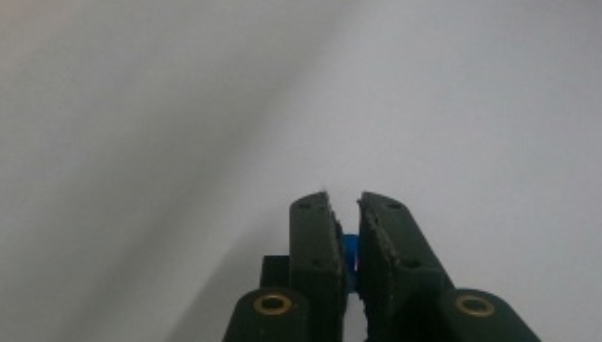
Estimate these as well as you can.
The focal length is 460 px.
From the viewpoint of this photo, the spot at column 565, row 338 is 0.118 metres away.
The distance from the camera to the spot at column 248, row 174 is 0.135 metres.
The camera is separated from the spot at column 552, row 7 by 0.179 metres.
